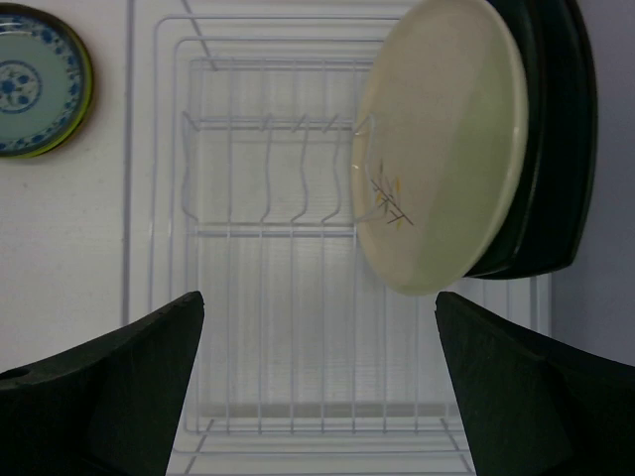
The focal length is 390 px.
left/right shift for the plate at [440, 143] = 8.2 centimeters right.
end effector approach distance the plate at [440, 143] = 14.1 centimeters.
